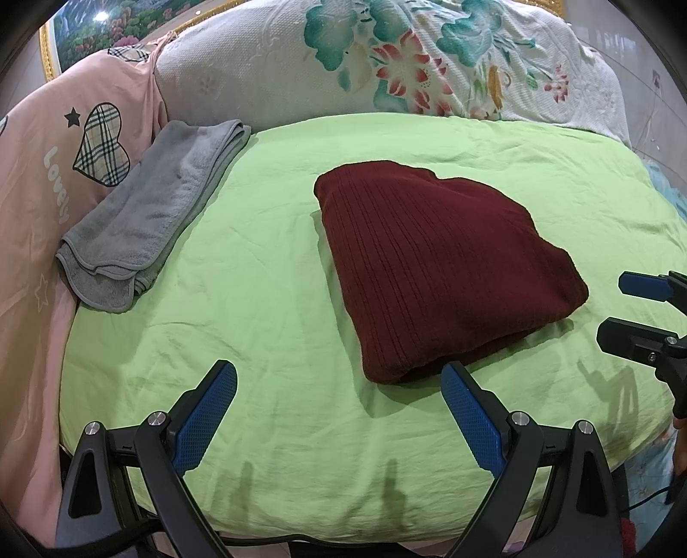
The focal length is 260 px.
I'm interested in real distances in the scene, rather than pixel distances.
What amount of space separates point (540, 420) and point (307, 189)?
0.427 metres

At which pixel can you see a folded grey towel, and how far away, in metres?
[150,215], 0.359 metres

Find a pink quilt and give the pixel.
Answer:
(39, 180)

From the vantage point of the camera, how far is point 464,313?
17.3 cm

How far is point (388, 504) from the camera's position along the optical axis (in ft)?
0.478

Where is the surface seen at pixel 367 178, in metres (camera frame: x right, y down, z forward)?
(0.032, -0.121, 0.272)

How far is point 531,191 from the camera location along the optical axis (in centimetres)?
34.0

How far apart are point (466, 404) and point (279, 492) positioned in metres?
0.165

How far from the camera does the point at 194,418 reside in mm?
74

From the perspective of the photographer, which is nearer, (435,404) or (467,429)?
(467,429)

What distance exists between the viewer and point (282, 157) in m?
0.464

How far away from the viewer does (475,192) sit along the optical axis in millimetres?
283

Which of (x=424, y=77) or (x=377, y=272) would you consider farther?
(x=424, y=77)

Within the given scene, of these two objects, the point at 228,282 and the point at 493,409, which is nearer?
the point at 493,409

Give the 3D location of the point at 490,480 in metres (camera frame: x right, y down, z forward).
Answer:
(0.117, 0.148, 0.140)

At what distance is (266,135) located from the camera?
530 mm

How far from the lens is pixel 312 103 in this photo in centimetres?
51.1

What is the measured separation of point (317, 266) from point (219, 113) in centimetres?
54.1

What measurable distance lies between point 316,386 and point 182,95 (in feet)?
2.414
